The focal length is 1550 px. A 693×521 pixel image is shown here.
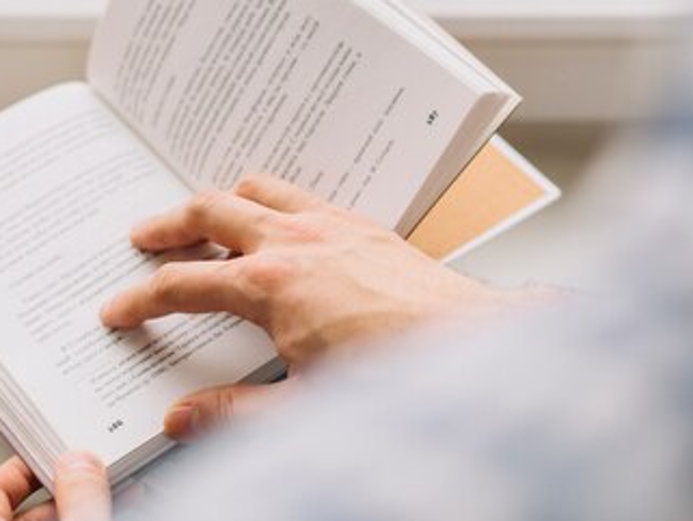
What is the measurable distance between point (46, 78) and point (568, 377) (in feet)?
2.48

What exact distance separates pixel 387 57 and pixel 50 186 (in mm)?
198

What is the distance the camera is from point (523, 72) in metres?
1.03

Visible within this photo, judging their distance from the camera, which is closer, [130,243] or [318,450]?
[318,450]

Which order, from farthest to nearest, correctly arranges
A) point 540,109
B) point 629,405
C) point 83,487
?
point 540,109 → point 83,487 → point 629,405

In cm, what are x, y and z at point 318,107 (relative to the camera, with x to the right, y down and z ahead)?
(-1, -8, 79)

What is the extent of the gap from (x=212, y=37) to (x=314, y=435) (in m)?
0.50

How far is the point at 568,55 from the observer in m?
1.02

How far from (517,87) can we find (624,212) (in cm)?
67

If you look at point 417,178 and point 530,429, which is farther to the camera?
point 417,178

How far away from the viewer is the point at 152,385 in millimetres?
756

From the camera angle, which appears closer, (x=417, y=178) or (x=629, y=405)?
(x=629, y=405)

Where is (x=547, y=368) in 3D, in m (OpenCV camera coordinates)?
(0.04, 0.02, 0.34)

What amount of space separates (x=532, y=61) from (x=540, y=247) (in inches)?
5.0

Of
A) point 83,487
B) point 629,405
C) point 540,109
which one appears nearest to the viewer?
point 629,405

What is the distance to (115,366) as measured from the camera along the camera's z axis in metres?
0.76

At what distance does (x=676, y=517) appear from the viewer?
304 mm

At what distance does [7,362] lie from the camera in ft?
2.46

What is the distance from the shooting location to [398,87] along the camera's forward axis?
0.76 metres

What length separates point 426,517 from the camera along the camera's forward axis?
0.32 meters

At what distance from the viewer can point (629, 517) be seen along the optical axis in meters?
0.31

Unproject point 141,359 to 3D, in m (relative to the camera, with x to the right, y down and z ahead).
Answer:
(-0.10, 0.05, 0.77)

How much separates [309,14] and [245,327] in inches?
6.4
